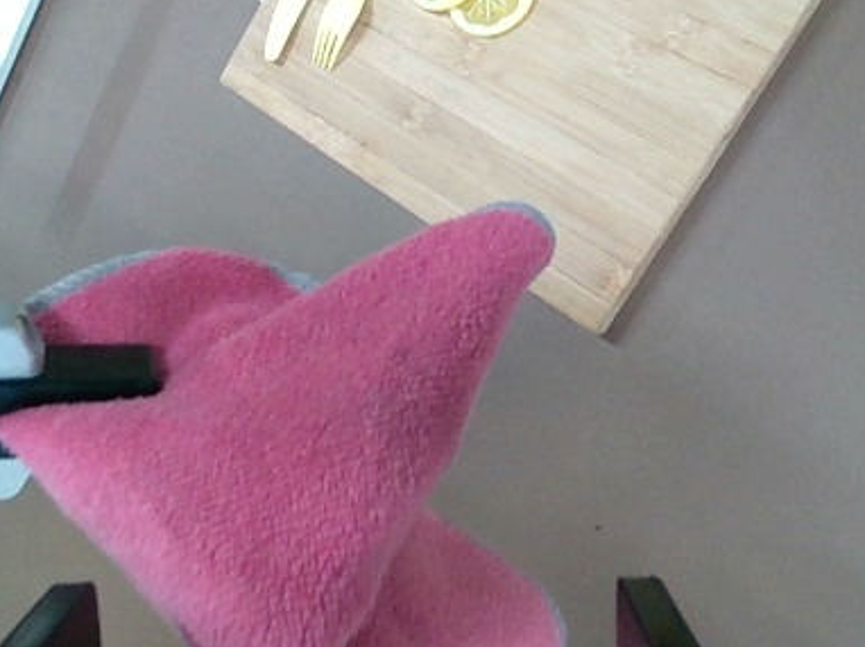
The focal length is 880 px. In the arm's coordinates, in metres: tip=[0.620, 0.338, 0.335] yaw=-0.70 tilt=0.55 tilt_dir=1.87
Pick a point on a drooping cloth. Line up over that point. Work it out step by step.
Drooping cloth: at (304, 494)
Spot straight below the gripper: (491, 546)
Gap right in the image: about -0.021 m
Gap up in the image: about 0.017 m
Image right, in the arm's axes = (cos(yaw), sin(yaw)) = (cos(-0.70), sin(-0.70)) = (0.765, -0.644)
Image up, in the arm's axes = (-sin(yaw), cos(yaw)) = (0.644, 0.765)
Move = gap right * image right + gap up * image up = -0.021 * (0.765, -0.644) + 0.017 * (0.644, 0.765) = (-0.005, 0.027) m
Goal = tip + move = (0.620, 0.338) + (-0.005, 0.027) = (0.615, 0.365) m
Length of the move = sqrt((-0.005)^2 + 0.027^2) = 0.027 m
Lined up already (within 0.02 m)? 0.027 >= 0.02, so no
